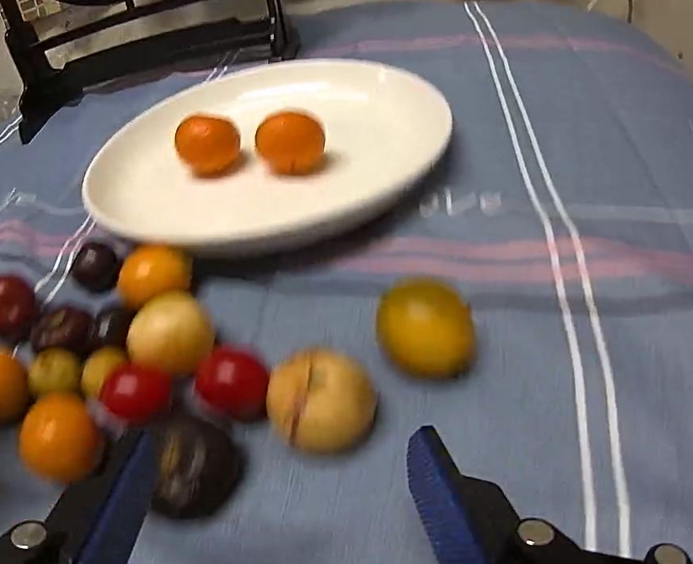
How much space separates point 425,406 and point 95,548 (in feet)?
0.461

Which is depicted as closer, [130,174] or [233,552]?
[233,552]

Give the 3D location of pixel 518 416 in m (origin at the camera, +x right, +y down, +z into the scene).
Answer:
(0.067, 0.050, 0.177)

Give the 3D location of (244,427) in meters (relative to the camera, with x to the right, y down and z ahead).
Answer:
(-0.040, 0.058, 0.188)

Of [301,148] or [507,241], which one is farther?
[301,148]

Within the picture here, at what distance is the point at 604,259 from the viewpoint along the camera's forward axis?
0.716 feet

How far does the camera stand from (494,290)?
222 mm

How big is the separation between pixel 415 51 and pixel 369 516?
0.430 m

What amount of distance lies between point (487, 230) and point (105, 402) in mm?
199

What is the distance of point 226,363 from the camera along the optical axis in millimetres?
182

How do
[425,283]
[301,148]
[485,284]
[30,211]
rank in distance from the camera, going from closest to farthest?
1. [425,283]
2. [485,284]
3. [301,148]
4. [30,211]

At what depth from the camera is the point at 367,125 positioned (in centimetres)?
35.0

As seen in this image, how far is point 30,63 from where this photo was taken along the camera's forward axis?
0.506 m

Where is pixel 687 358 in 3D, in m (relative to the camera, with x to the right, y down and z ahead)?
(0.149, 0.030, 0.174)

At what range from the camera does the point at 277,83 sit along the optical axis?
15.78 inches

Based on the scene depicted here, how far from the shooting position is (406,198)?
27.8cm

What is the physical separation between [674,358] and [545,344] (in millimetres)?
61

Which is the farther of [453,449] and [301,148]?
[301,148]

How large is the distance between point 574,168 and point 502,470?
0.658ft

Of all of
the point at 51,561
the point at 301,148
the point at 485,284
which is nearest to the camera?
the point at 51,561

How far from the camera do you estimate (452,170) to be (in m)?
0.295

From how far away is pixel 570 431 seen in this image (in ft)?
0.549

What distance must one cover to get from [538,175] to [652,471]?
0.611ft
